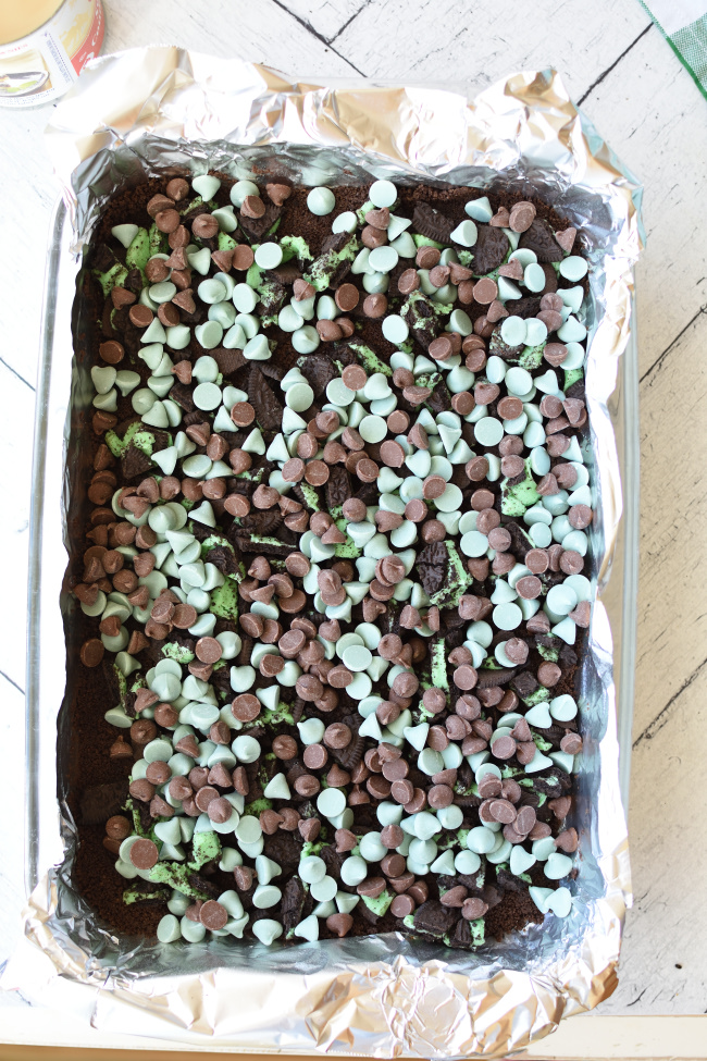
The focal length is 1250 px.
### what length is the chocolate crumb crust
305 millimeters.

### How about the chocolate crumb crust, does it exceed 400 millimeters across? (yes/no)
No.

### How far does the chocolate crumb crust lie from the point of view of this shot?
508 millimeters.

